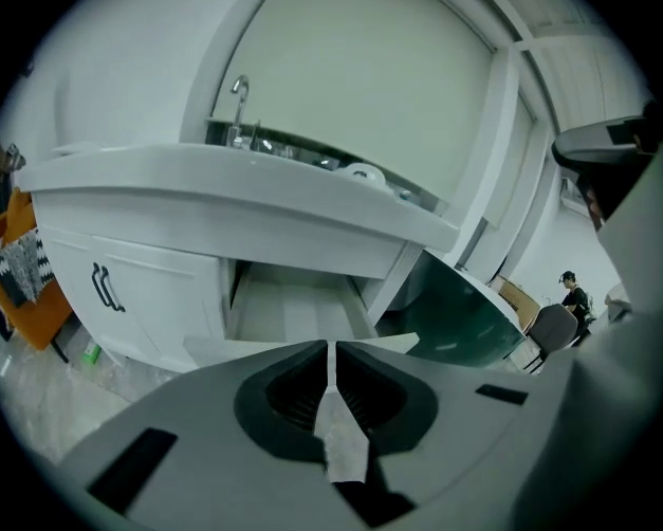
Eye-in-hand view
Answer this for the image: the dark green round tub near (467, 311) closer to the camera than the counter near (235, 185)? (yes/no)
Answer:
no
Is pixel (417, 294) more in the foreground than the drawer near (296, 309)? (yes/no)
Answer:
no
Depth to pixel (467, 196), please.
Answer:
85.5 cm
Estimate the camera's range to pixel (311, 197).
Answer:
15.2 cm
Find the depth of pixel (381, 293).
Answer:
31.4 cm
